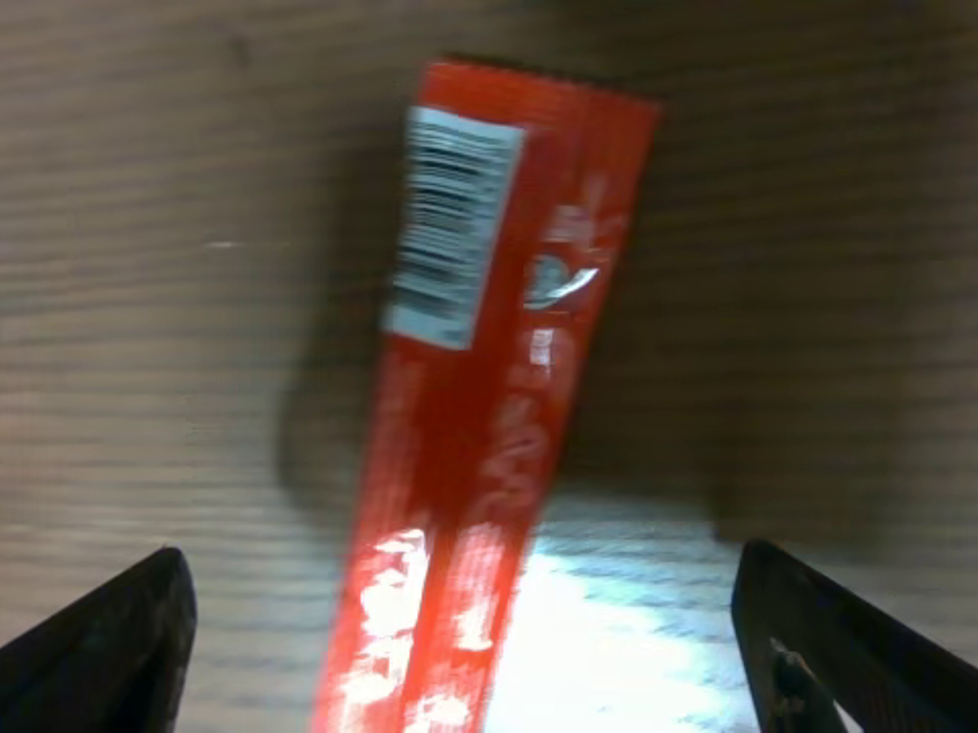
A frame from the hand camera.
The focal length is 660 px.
In this image, the depth of the packet seen at x=528, y=143 is roughly 10.0 centimeters.
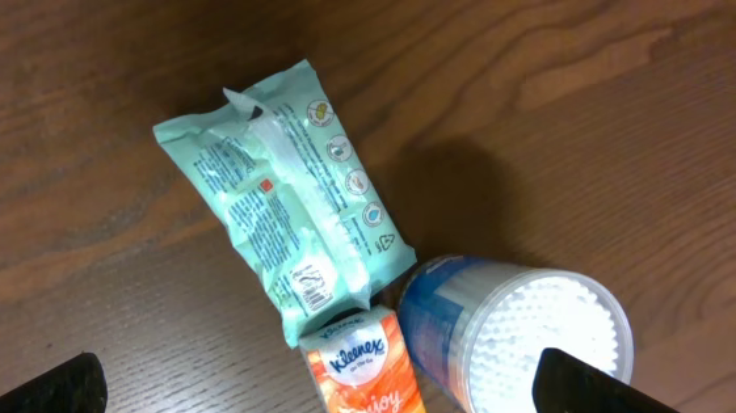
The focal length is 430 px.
In this image, the depth of the mint wipes pack seen at x=261, y=152 is roughly 20.1 centimeters.
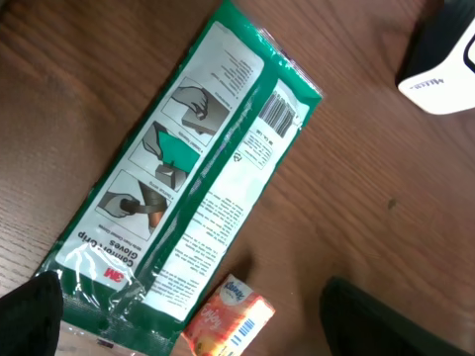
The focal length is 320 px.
In this image, the depth of the packet seen at x=137, y=252 is roughly 26.5 centimeters.
